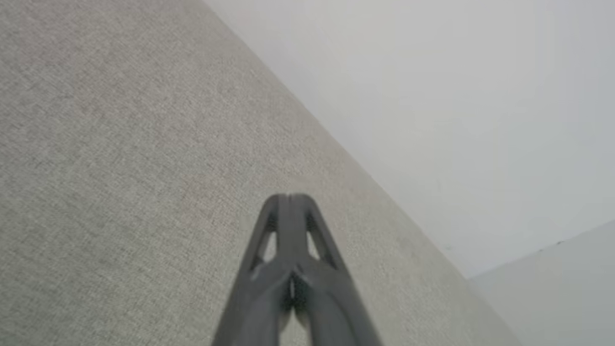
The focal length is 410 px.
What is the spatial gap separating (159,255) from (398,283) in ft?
0.74

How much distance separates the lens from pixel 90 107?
0.20 m

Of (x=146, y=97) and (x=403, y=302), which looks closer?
(x=146, y=97)

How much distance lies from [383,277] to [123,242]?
21.9 centimetres

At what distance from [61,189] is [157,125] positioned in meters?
0.07

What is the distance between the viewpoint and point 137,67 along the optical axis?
0.25 meters

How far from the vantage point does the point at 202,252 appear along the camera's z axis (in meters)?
0.21

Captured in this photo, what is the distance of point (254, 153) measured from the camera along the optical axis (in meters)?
0.29

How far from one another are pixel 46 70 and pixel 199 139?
93 mm

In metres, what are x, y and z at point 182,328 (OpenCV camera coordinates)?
(-0.057, 0.070, 0.186)

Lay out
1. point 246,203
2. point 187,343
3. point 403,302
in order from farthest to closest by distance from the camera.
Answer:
1. point 403,302
2. point 246,203
3. point 187,343

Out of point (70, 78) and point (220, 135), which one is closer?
point (70, 78)

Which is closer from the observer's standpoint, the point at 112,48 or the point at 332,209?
the point at 112,48

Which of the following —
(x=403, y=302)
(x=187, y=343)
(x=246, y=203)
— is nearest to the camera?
(x=187, y=343)

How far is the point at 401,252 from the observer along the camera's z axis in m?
0.40

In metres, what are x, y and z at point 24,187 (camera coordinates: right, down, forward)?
(-0.114, 0.006, 0.158)

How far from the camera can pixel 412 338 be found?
12.73 inches

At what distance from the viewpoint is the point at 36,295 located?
0.15m

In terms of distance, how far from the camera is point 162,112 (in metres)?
0.24

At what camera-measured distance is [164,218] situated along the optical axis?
20.4cm

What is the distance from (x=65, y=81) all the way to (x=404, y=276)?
304 millimetres

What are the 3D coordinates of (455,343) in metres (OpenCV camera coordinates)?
(0.132, 0.153, 0.383)

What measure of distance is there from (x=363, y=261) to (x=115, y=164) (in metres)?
0.20
